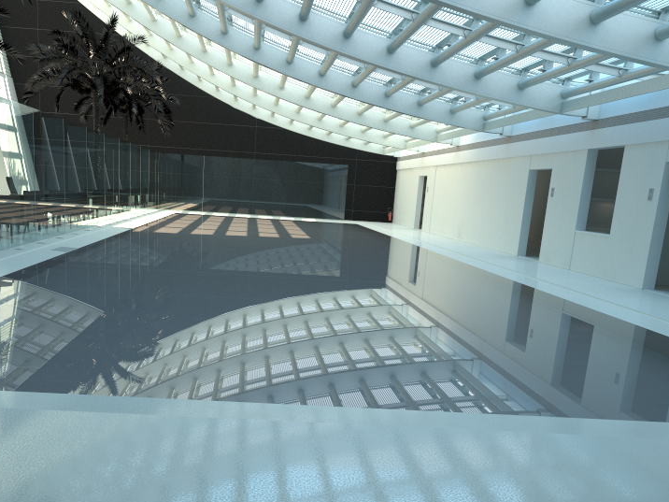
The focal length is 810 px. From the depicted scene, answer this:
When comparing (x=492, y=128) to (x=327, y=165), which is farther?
(x=327, y=165)

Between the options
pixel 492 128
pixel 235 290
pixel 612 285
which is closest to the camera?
pixel 235 290

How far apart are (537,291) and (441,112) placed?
11.0 m

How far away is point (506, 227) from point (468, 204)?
474cm

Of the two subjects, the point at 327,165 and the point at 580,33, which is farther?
the point at 327,165

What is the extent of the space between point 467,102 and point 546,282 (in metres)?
8.07

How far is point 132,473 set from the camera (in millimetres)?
3881

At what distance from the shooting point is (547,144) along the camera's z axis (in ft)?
71.5

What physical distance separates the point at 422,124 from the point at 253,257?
14.7 meters

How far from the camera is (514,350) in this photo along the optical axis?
8.50 m

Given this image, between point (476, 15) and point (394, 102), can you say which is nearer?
point (476, 15)

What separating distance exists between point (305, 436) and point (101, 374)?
212 centimetres

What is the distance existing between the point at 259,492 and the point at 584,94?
16.6 meters

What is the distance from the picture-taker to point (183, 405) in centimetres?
537

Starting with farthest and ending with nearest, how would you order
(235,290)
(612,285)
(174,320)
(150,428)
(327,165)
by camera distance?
(327,165), (612,285), (235,290), (174,320), (150,428)

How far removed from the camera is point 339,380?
6.53m

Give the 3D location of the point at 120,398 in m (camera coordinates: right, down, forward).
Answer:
(-1.46, 0.98, 5.43)

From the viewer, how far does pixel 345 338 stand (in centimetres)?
846

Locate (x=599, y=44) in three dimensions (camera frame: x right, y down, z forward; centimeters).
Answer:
(367, -278, 1253)

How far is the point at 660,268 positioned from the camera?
55.4ft

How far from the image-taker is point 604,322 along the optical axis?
11162mm

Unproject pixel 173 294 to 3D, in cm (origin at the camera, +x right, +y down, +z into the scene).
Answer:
(-214, 57, 1090)

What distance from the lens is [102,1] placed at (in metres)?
35.2
